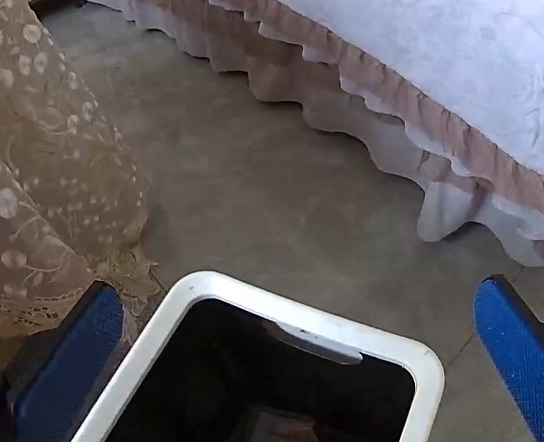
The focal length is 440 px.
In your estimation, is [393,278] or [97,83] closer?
[393,278]

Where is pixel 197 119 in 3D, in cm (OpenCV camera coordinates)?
(-16.2, -21.7, 92.3)

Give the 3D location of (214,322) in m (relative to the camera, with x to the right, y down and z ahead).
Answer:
(-0.046, 0.082, 0.344)

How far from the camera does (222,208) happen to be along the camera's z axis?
0.758 meters

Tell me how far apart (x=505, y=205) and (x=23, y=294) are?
50.7 cm

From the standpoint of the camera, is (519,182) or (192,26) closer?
(519,182)

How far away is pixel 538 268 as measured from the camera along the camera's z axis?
0.603 m

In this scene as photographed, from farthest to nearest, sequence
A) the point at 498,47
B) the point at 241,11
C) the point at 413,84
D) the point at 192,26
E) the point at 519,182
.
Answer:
the point at 192,26 → the point at 241,11 → the point at 413,84 → the point at 519,182 → the point at 498,47

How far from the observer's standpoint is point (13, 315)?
0.372m

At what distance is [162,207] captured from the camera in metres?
0.772

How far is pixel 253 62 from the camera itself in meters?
0.879

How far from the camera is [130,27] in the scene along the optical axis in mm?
1289

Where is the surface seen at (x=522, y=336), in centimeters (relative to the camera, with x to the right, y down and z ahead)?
(5.5, 2.8, 8.4)

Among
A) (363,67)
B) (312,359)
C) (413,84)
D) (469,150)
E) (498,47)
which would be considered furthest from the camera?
(363,67)

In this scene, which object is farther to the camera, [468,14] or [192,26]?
[192,26]

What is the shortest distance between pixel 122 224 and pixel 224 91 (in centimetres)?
46.1

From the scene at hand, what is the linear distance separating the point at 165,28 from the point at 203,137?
0.487m

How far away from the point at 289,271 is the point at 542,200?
0.379 metres

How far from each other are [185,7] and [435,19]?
0.730 metres

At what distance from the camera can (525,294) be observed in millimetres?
582

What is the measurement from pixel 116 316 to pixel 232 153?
75.1cm

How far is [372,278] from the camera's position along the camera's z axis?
2.099 feet

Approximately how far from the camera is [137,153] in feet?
2.863
